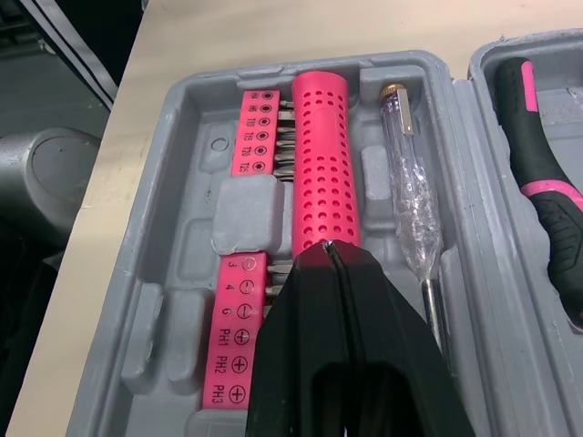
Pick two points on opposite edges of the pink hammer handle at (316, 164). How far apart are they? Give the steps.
Actual span ≈ 2.1 cm
Endpoints: (294, 164), (351, 164)
Span in the image = 351 - 294 = 57 px
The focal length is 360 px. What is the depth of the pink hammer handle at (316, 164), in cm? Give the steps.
Distance = focal length * actual span / span in the image = 360 * 2.1 / 57 = 13.3 cm
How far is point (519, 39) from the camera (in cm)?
15.0
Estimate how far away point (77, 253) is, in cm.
15.5
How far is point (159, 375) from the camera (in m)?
0.117
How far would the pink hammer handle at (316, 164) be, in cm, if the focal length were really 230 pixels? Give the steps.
Distance = focal length * actual span / span in the image = 230 * 2.1 / 57 = 8.5 cm
